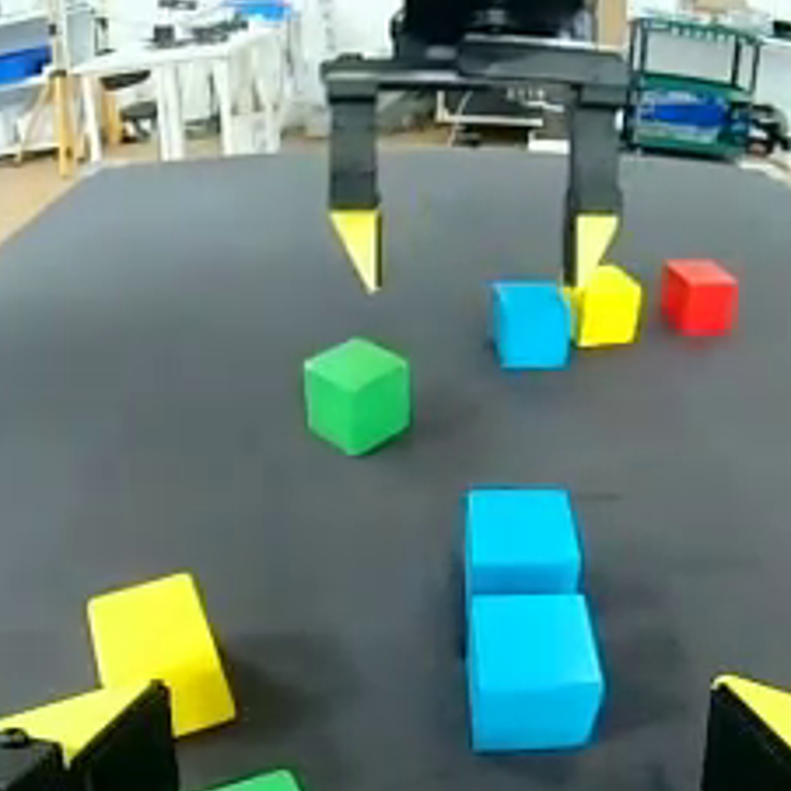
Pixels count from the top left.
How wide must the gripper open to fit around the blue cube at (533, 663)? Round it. That'd be about 3 centimeters.
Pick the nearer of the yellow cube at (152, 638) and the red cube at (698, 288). Should be the yellow cube.
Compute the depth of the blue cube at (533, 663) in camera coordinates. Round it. Roughly 17 centimeters.
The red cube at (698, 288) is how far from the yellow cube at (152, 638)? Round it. The distance is about 30 centimeters.
